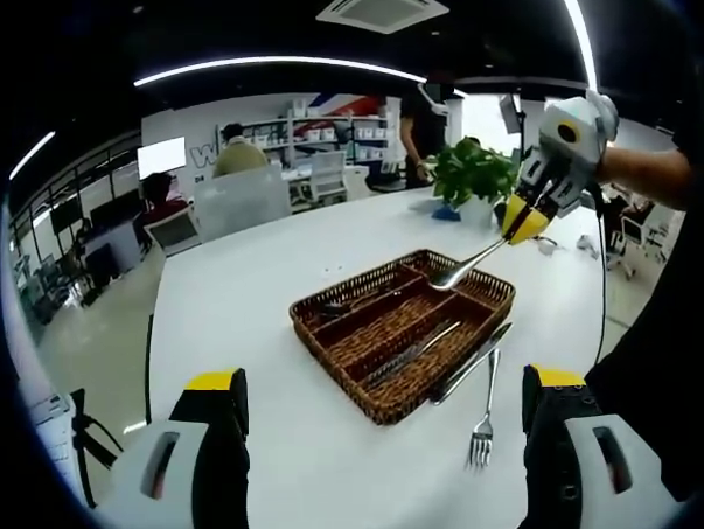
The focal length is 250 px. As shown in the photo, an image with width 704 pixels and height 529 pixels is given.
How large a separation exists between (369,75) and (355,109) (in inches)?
36.90

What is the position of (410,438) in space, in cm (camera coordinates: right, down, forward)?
(6.3, 20.2, 22.9)

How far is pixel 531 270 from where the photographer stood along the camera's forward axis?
528 mm

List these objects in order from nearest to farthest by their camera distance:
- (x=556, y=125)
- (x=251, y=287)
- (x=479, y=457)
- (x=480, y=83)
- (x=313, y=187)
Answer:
(x=556, y=125), (x=479, y=457), (x=251, y=287), (x=313, y=187), (x=480, y=83)

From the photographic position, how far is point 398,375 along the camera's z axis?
314 millimetres

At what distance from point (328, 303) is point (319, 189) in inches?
100.79

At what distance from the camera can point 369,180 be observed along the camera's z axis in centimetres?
212.8

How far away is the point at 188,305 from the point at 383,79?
6.256 metres

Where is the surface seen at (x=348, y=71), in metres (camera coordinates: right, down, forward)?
(-0.198, -4.296, 4.290)

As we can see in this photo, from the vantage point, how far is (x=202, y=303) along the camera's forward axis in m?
0.513

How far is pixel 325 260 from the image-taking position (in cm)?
65.9

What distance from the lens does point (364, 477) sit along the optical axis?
0.624 ft

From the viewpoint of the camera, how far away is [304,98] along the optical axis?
4.479 m

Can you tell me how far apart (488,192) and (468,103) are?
5.649 metres

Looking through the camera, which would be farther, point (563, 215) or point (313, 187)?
point (313, 187)

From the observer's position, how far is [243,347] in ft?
1.261

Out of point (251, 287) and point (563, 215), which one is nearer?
point (563, 215)

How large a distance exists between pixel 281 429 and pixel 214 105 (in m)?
5.619

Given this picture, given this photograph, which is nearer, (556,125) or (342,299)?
(556,125)

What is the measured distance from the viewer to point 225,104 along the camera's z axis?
380.2 cm

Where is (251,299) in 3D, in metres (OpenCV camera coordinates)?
(-0.226, 0.077, 0.519)

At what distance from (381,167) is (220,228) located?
15.788 ft

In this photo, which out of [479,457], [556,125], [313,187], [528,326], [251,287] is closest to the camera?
[556,125]
